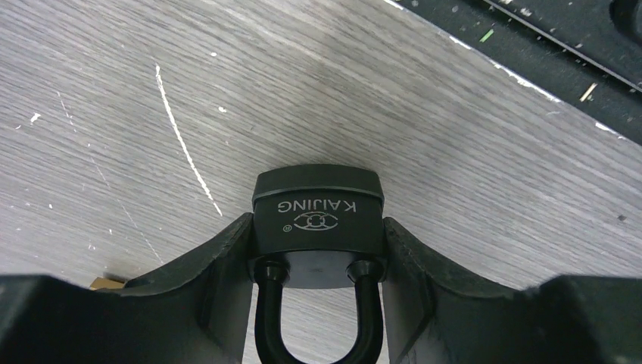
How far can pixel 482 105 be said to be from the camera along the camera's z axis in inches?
5.18

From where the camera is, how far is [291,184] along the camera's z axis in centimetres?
13.3

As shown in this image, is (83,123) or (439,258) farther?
(83,123)

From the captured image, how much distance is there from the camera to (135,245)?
0.650 ft

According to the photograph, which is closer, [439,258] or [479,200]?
[439,258]

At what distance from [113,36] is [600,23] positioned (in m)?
0.180

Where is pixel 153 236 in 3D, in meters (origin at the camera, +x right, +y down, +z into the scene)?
(-0.099, 0.031, 0.192)

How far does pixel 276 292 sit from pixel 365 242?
3.6cm

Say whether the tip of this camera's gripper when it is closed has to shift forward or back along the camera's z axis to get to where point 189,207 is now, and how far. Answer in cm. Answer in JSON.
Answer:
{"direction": "forward", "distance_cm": 2.7}

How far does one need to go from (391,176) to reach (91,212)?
0.168m

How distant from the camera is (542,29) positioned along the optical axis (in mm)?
115

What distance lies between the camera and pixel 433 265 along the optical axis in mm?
87

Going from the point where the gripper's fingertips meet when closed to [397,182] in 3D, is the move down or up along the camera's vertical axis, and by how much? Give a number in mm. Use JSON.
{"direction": "up", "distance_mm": 19}

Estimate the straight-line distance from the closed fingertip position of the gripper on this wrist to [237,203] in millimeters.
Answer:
48

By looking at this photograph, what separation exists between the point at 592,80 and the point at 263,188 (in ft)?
0.451

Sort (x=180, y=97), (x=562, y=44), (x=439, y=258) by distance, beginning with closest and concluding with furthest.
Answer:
(x=439, y=258) < (x=562, y=44) < (x=180, y=97)

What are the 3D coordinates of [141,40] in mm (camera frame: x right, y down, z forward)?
(-72, -57, 130)

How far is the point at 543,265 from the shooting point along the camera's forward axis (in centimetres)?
17.6

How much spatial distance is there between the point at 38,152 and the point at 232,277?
0.461 feet

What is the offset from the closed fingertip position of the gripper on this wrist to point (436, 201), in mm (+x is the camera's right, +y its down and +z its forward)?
(59, -9, 10)

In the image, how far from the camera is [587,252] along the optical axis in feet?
0.552

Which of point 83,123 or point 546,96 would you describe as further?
point 83,123

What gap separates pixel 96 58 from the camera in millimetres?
136

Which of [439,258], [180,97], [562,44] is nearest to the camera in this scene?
[439,258]

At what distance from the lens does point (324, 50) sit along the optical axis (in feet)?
0.413

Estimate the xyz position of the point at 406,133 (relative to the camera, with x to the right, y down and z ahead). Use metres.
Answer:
(0.037, -0.022, 0.142)

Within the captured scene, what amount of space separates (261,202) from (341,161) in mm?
43
